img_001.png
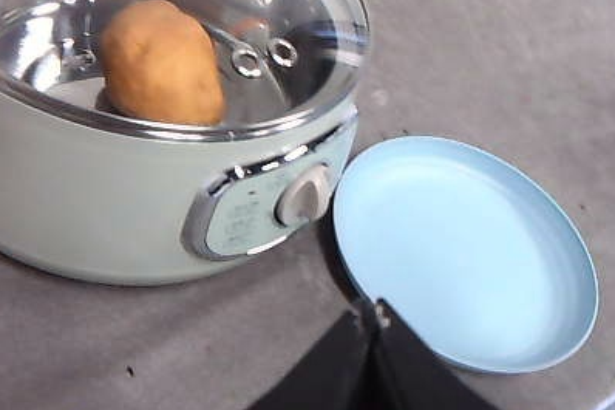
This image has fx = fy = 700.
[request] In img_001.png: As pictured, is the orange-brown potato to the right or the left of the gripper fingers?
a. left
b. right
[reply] a
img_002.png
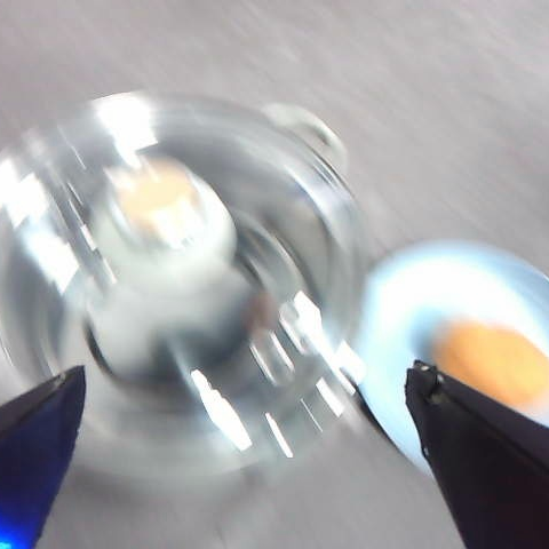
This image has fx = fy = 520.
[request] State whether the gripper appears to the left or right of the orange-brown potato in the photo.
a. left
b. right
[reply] a
